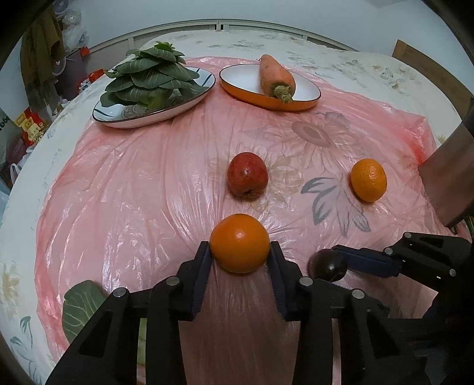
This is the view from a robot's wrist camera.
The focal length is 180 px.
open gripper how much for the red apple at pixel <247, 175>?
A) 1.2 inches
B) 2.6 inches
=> A)
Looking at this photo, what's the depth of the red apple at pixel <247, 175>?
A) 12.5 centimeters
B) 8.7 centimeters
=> A)
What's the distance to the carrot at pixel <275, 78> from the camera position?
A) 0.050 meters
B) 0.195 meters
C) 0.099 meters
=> B)
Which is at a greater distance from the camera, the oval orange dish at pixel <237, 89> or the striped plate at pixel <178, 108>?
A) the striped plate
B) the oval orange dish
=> B)
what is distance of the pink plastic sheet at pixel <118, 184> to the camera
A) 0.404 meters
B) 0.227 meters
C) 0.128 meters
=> C)
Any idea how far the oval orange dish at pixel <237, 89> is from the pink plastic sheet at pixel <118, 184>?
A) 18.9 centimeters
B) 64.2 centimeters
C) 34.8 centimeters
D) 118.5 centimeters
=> A)
